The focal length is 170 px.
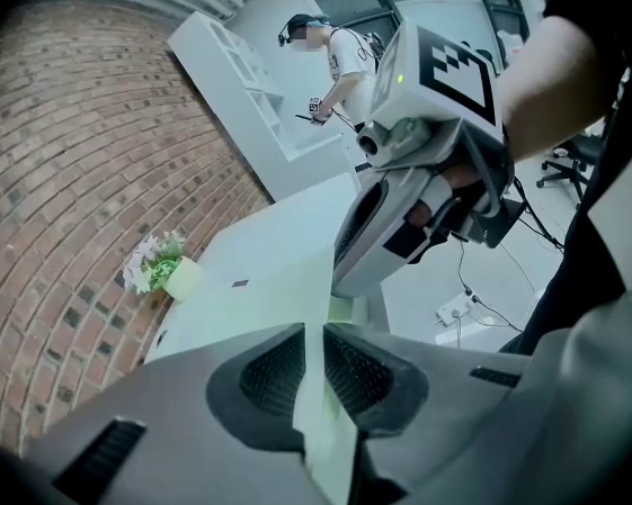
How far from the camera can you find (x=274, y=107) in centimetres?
139.7

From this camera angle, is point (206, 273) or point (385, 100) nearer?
point (385, 100)

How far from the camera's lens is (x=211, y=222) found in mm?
701

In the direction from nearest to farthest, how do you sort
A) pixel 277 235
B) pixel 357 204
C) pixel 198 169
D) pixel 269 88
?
1. pixel 357 204
2. pixel 277 235
3. pixel 198 169
4. pixel 269 88

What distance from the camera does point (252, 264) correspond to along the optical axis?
0.377 metres

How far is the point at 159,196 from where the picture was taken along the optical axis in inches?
19.03

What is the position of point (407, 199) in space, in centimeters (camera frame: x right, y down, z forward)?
(4.8, -2.7, 7.9)

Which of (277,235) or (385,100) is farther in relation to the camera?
(277,235)

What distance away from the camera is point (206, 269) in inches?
19.00

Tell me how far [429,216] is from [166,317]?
0.658 m

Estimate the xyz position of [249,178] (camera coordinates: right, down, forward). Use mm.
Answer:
(-456, -505, 1051)

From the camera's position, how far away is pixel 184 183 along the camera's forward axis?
0.594 metres

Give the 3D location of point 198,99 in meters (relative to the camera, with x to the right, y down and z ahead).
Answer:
(-0.735, -0.939, 0.684)

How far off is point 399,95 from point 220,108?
3.888 ft

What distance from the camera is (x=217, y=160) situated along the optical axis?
80.4 cm

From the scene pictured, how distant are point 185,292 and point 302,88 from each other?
2.023m

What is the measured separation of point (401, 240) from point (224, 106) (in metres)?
1.202

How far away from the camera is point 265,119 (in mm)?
790

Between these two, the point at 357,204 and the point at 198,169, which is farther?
the point at 198,169

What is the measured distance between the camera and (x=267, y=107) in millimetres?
888

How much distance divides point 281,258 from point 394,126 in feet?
0.989

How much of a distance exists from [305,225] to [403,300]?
70.4cm

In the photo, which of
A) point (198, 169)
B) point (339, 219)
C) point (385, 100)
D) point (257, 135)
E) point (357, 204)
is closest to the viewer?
point (385, 100)
